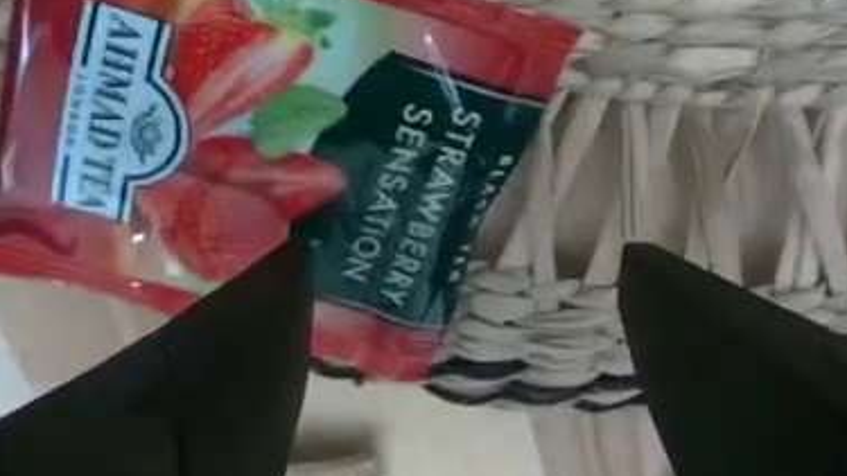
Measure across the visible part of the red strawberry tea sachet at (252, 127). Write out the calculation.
Real size ≈ 6.8 cm
Opposite edges: (8, 61), (493, 193)
Size in pixels = √((493 − 8)² + (193 − 61)²) = 503 px
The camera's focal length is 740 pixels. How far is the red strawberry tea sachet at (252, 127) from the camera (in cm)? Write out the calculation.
Distance from the camera = focal length × real size / size in pixels = 740 × 6.8 / 503 = 10.0 cm
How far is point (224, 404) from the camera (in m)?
0.068
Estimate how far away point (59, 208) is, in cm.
10.3
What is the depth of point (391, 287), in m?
0.107
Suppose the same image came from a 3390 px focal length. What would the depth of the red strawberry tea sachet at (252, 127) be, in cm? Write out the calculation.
Distance from the camera = focal length × real size / size in pixels = 3390 × 6.8 / 503 = 45.8 cm
